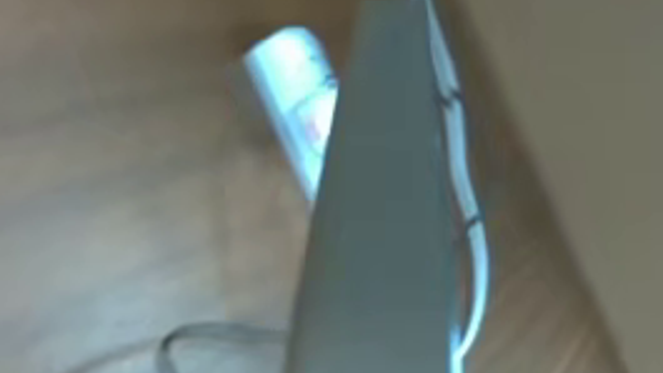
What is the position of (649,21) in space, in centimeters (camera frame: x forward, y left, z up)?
(85.1, -33.7, 17.4)

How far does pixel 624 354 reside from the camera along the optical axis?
966mm

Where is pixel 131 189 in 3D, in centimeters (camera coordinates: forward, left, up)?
(51.7, 12.4, -0.3)

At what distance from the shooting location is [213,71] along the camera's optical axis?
24.15 inches

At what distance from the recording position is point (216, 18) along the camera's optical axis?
0.638m

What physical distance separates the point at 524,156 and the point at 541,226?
0.288 feet

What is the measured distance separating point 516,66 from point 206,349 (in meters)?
0.577

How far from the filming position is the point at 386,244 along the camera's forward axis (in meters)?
0.068

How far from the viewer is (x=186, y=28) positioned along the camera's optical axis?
1.993 feet

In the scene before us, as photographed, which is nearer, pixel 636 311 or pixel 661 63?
pixel 661 63

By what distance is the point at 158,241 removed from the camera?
0.518m

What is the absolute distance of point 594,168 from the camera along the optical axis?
92.5cm

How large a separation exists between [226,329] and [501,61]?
55.5cm

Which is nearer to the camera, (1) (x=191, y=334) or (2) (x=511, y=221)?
(1) (x=191, y=334)

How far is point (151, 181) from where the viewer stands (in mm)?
531

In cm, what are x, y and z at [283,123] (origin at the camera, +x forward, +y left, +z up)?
(64.7, 3.6, 4.8)

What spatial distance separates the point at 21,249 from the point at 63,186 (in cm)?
5.0

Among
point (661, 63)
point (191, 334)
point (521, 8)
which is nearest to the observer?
point (191, 334)

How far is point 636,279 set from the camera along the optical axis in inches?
36.68

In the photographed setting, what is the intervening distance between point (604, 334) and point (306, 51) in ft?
1.800

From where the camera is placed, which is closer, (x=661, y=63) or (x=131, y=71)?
(x=131, y=71)

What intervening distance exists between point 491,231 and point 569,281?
0.159 m

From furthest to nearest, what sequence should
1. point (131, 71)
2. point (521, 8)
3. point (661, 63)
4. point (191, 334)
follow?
point (521, 8) > point (661, 63) > point (131, 71) > point (191, 334)
